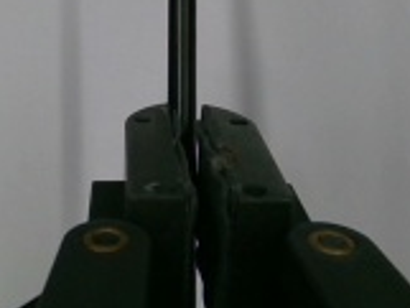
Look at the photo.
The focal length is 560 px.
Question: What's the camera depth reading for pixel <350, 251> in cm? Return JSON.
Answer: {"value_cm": 7.0}

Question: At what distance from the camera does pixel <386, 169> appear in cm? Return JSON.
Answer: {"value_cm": 18.9}

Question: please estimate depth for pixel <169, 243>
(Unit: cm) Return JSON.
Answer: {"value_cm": 7.5}

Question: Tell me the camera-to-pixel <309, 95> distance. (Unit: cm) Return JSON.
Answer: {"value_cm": 19.1}

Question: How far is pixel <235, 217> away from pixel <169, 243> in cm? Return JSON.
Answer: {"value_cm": 1.0}

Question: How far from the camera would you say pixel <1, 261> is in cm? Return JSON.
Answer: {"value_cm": 16.7}

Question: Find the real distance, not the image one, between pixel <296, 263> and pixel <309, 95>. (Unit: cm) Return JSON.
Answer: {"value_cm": 12.8}

